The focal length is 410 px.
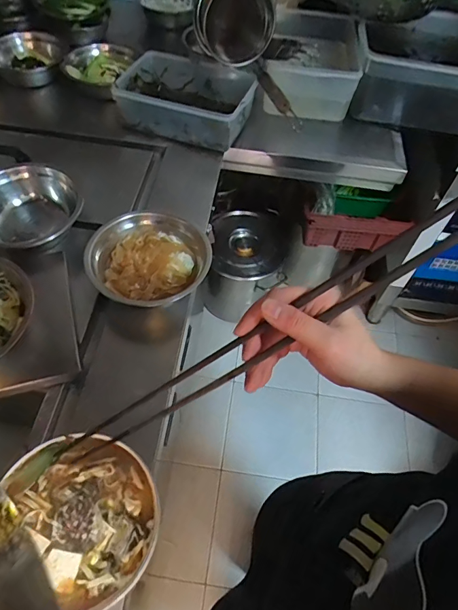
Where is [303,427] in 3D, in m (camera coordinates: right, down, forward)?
(0.259, 0.427, 1.444)

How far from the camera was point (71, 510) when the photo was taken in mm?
430

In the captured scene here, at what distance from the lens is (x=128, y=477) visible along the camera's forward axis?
1.502 feet

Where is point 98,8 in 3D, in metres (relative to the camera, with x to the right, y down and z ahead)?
(-0.336, -0.763, 1.066)

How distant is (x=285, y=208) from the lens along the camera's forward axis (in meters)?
1.418

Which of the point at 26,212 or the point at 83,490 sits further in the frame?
the point at 26,212

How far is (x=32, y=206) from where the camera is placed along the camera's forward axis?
29.81 inches

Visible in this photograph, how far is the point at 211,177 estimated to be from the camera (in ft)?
2.941

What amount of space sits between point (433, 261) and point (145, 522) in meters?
1.191

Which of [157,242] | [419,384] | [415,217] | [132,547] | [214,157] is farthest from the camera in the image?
[415,217]

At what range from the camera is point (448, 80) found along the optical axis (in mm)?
900

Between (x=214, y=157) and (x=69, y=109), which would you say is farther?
(x=69, y=109)

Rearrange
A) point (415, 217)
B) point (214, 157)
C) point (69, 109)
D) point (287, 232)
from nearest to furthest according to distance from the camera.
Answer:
point (214, 157) < point (69, 109) < point (415, 217) < point (287, 232)

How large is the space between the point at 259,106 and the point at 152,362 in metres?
0.645

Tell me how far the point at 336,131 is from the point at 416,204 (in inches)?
16.27

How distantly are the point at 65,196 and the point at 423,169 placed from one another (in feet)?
2.720

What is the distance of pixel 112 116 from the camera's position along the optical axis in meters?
0.943

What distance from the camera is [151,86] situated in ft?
3.160

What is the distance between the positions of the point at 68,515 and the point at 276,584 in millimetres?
222

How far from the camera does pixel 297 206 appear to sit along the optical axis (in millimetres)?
1383

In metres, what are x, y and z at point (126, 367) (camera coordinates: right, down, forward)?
(-0.156, 0.096, 0.632)

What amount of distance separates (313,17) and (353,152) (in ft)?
1.138

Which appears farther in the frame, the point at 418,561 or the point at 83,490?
the point at 83,490
